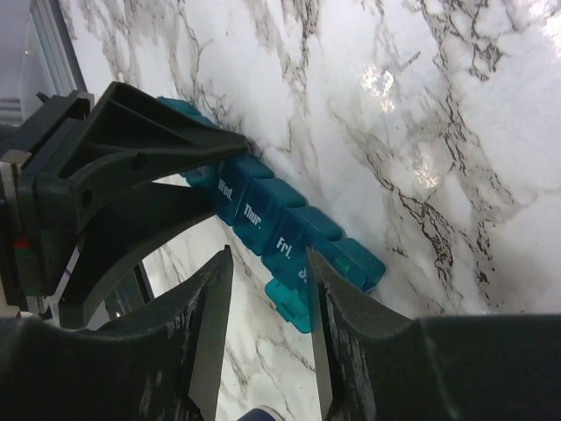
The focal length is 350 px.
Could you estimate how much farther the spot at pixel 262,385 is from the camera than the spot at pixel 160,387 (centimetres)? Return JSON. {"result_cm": 19.4}
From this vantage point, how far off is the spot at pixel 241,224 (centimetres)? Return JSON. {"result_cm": 20.2}
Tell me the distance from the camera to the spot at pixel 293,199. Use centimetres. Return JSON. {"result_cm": 18.5}
